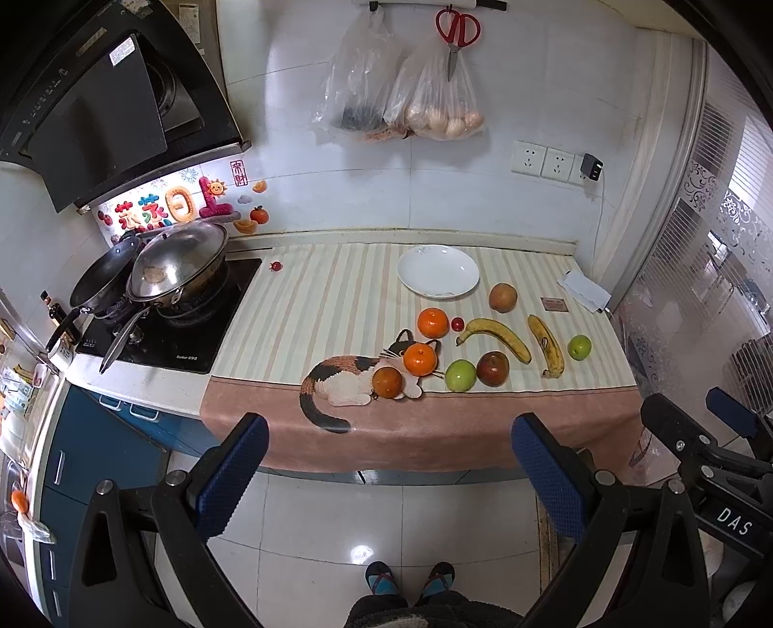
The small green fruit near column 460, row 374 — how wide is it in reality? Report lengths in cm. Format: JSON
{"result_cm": 5.7}

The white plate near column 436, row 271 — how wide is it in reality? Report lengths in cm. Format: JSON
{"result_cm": 20.6}

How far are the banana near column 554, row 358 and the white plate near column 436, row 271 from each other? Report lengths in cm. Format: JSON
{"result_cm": 36.6}

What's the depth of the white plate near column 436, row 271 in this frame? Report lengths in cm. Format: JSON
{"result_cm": 74.8}

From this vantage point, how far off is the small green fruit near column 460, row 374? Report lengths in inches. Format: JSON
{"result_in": 20.3}

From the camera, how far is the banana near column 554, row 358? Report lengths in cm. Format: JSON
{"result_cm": 55.3}

